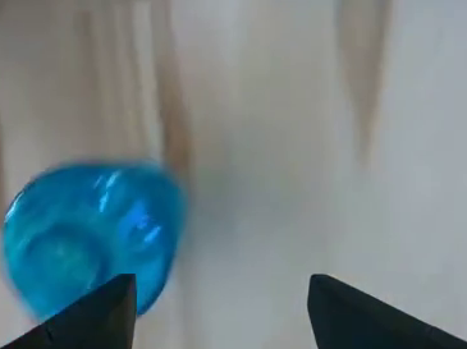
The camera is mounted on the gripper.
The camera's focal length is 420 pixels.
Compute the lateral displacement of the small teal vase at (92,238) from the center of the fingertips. 42 mm to the left
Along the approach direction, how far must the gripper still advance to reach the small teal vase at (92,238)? about 30 mm
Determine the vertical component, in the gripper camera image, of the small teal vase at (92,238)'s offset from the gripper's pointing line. 3 mm up
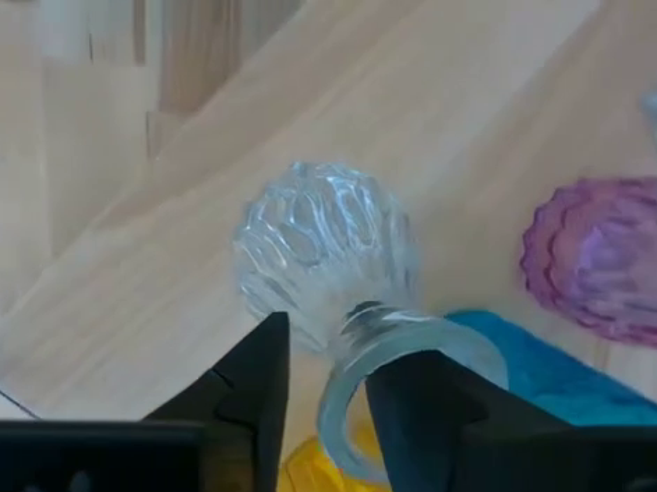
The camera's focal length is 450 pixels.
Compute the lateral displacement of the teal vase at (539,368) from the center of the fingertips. 75 mm to the right
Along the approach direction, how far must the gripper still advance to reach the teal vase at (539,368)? about 35 mm
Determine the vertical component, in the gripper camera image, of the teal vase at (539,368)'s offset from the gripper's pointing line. 34 mm down
